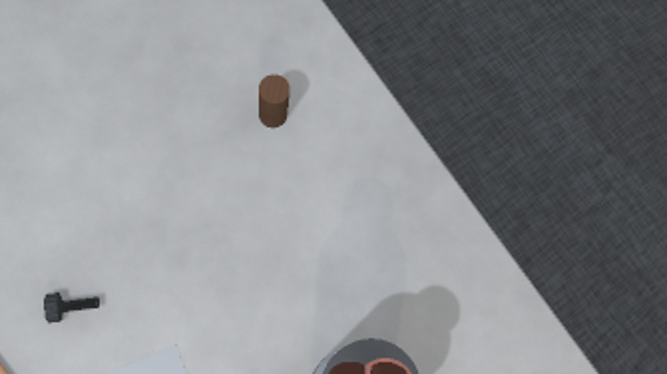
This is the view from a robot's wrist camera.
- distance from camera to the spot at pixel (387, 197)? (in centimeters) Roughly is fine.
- 56 cm
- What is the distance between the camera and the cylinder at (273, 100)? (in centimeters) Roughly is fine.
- 52 cm
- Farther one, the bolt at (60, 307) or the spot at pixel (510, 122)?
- the spot at pixel (510, 122)
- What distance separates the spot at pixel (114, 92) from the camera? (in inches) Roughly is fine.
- 22 in
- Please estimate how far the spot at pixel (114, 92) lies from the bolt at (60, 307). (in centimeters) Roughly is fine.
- 16 cm
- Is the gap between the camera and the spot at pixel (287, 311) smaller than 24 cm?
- nope
